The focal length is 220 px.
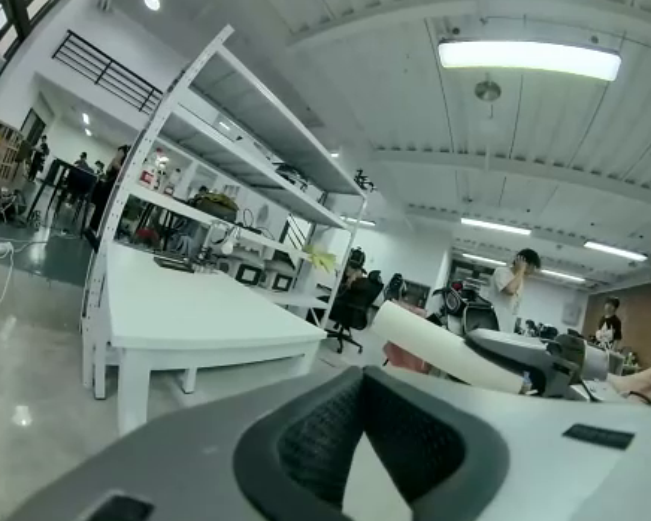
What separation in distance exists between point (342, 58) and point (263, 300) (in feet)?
7.35

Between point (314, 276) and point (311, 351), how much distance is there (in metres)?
2.00

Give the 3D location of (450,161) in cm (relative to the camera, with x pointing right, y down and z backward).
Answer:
(154.1, -124.9, -240.7)

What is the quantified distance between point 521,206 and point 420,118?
236.3 centimetres

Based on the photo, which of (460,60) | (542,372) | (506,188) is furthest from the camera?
(506,188)

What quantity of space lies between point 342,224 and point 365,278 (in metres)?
1.05

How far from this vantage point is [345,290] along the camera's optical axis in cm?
285.7

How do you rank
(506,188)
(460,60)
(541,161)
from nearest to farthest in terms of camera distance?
(460,60), (541,161), (506,188)

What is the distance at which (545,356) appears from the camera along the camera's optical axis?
0.14 metres

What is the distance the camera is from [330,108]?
2.35 m

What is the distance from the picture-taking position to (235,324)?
0.55 m

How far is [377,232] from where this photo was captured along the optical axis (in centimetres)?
515.4

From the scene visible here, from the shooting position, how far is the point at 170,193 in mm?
1324

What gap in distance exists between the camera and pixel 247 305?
770 mm

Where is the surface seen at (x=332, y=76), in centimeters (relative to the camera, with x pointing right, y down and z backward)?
(1.5, -192.3, -196.0)

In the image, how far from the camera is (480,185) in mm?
2809

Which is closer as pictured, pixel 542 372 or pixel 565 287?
pixel 542 372

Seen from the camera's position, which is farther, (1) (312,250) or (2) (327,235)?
(2) (327,235)

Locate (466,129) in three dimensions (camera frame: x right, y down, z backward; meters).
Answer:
(1.499, -1.443, -1.927)

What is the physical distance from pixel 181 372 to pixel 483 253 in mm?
5349

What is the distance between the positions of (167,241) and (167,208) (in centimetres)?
308.0

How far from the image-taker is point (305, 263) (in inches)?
104.26
